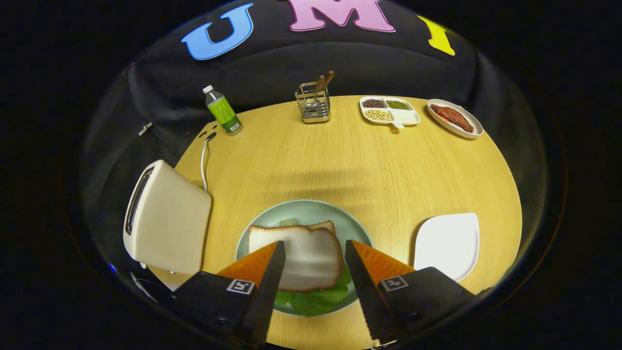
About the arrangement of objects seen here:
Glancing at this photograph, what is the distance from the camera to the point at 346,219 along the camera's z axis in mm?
220

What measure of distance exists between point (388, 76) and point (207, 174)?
2.394 feet

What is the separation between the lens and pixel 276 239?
0.204m

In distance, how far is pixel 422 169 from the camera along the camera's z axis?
261 millimetres

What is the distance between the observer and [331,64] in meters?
0.417

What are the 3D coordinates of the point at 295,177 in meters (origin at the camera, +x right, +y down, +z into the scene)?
(-0.038, -0.010, 0.308)

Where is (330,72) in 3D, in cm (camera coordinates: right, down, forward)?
(3.0, -24.9, 24.6)

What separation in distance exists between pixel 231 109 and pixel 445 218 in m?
0.626

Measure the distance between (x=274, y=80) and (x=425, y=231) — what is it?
2.254 ft

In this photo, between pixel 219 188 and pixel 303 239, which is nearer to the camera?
pixel 303 239

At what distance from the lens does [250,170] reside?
0.347m

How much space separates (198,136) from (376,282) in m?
0.874

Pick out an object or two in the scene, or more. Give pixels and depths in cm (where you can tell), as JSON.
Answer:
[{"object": "wire utensil holder", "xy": [314, 103]}, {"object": "green-labelled bottle", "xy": [222, 110], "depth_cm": 38.4}, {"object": "leafy greens", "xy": [311, 299]}, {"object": "pale green plate", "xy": [301, 210], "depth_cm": 24.4}, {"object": "white tray", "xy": [447, 246]}, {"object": "cream toaster", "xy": [164, 218]}]

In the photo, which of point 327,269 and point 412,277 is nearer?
point 412,277

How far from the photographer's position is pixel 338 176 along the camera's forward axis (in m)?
0.292

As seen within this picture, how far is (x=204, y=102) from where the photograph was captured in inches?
20.90

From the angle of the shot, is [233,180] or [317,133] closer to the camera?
[233,180]

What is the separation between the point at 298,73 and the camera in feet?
1.494
